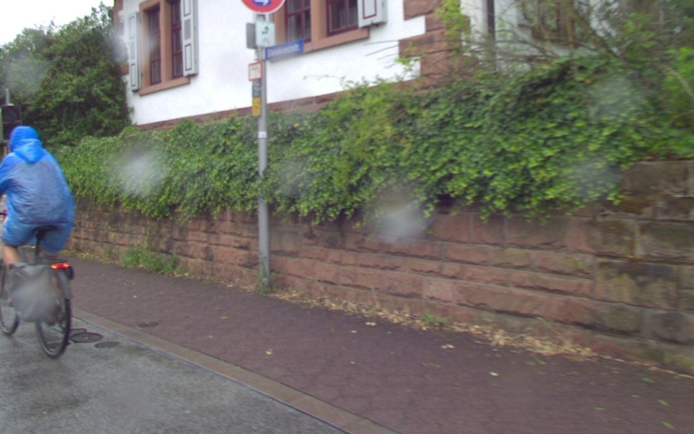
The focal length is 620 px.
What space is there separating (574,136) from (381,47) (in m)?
4.28

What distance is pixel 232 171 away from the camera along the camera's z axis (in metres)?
7.89

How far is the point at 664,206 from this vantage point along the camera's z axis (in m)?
4.48

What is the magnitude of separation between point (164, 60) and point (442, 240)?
31.2 feet

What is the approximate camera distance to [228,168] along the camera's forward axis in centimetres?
814

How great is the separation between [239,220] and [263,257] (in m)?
0.63

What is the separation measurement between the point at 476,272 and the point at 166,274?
5073 millimetres

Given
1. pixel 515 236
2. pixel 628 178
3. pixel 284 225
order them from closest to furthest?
pixel 628 178 → pixel 515 236 → pixel 284 225

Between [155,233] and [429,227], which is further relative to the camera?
[155,233]

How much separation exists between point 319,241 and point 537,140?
8.65 feet

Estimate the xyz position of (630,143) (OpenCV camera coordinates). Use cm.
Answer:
(203, -52, 464)

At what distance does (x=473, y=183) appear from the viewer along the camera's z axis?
17.2 ft

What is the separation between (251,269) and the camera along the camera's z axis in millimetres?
7588

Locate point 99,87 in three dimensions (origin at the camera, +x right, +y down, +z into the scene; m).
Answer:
(-5.88, -2.97, 14.05)

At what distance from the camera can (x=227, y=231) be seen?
26.3ft

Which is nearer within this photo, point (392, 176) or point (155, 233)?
point (392, 176)

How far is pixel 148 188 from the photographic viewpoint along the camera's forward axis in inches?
367

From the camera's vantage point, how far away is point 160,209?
29.5 feet

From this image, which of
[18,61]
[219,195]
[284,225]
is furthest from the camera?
[18,61]

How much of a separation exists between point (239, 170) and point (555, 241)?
416cm

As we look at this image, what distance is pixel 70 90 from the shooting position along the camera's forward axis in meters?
13.5

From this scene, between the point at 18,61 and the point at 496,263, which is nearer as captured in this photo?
the point at 496,263

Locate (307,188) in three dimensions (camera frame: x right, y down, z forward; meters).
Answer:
(-0.43, -0.30, 6.67)
